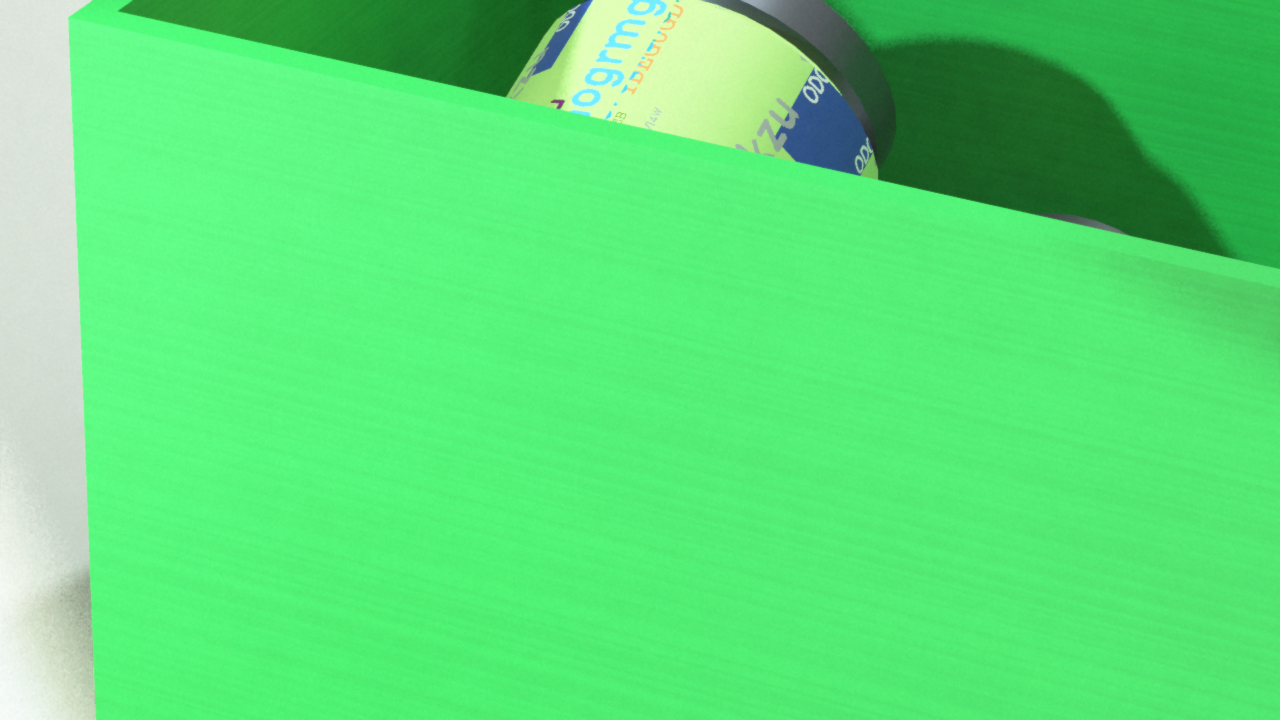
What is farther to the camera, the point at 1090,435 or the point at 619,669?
the point at 619,669

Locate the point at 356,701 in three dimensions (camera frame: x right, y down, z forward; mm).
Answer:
(-56, 68, 836)

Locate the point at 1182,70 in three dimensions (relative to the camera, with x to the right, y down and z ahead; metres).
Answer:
(0.118, -0.063, 0.918)

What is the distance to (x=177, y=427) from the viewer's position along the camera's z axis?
2.706 ft

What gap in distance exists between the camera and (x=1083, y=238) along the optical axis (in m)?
0.72

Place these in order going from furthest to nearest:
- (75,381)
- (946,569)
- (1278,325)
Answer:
1. (75,381)
2. (946,569)
3. (1278,325)

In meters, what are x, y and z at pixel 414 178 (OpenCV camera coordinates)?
(-0.041, -0.033, 0.775)

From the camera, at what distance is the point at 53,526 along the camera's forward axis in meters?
1.05

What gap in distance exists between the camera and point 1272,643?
741mm

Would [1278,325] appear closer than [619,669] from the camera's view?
Yes

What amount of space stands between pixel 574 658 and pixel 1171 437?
137 millimetres

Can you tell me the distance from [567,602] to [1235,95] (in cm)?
20.9

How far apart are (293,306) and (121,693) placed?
0.11 metres

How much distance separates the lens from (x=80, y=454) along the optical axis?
108.6 cm

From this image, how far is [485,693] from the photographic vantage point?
0.82m

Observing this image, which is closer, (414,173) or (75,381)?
(414,173)

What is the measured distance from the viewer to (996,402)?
29.26 inches

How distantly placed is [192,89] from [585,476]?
0.10 m

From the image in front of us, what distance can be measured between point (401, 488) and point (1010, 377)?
0.13 meters

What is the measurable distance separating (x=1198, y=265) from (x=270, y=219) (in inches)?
7.15

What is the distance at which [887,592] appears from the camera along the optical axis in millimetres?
771

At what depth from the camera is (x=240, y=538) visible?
83.0 centimetres

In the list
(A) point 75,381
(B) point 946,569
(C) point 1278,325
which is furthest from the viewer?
(A) point 75,381
